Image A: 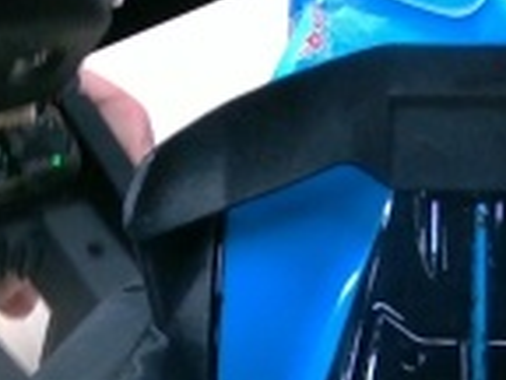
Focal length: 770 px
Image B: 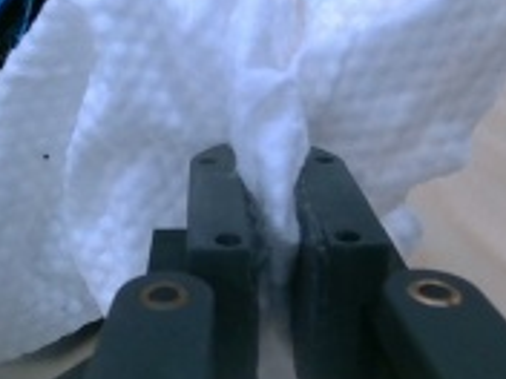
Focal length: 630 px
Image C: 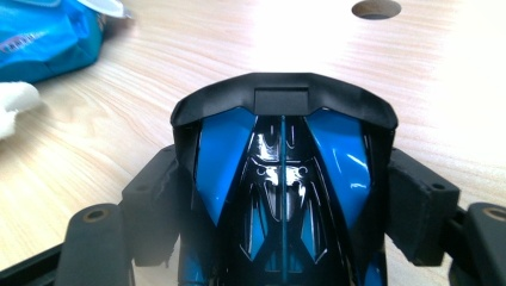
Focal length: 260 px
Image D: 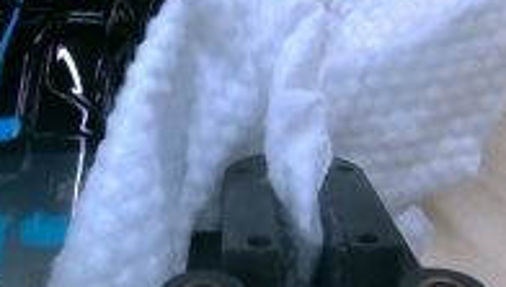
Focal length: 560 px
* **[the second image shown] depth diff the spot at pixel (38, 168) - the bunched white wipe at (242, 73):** 21 millimetres
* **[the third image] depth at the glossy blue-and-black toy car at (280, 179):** 76 millimetres
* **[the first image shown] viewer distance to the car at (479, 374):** 73 millimetres
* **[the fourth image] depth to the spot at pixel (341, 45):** 96 millimetres
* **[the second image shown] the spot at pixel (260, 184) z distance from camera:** 78 millimetres
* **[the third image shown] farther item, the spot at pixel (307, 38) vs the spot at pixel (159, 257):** The spot at pixel (307, 38)
